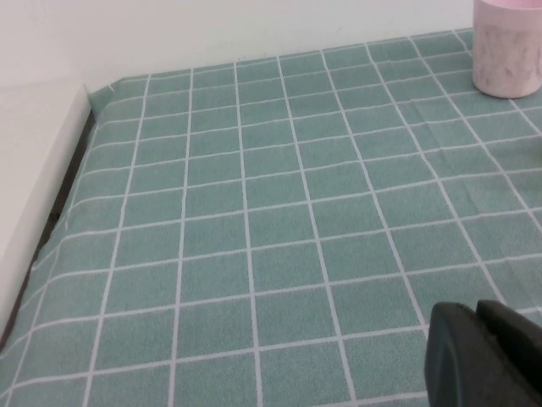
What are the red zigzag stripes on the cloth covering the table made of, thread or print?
The cloth has no red zigzag stripes; its lines are pale and form a grid.

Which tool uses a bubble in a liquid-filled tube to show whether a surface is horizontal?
A spirit level

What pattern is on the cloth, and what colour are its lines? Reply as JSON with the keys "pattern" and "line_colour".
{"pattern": "grid", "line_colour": "white"}

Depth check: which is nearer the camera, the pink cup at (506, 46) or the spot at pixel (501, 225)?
the spot at pixel (501, 225)

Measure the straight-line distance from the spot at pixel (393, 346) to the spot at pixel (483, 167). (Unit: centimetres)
18.8 centimetres

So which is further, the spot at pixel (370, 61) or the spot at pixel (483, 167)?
the spot at pixel (370, 61)

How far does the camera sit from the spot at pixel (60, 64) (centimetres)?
60.2 centimetres

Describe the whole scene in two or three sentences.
A green cloth with a pale checked pattern covers most of the view and is largely bare. A pink, cup-like object sits at the top right, and part of something dark shows at the bottom right. Pale surfaces border the cloth on the left and at the top.

